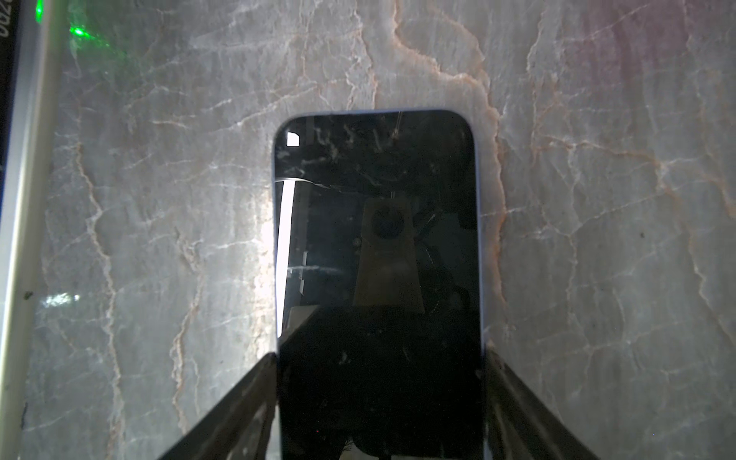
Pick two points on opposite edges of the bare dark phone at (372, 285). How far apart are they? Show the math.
Real size ~ 7.4 cm
Edges: (276, 287), (479, 283)
Size in the image = sqrt((479 - 276)**2 + (287 - 283)**2) = 203 px
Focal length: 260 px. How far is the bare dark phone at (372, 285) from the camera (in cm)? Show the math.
Depth = focal length * real size / size in the image = 260 * 7.4 / 203 = 9.5 cm
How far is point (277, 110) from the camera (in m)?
0.100
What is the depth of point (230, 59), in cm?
10.1
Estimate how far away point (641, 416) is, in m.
0.097
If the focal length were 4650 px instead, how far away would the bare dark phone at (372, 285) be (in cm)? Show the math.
Depth = focal length * real size / size in the image = 4650 * 7.4 / 203 = 169.5 cm
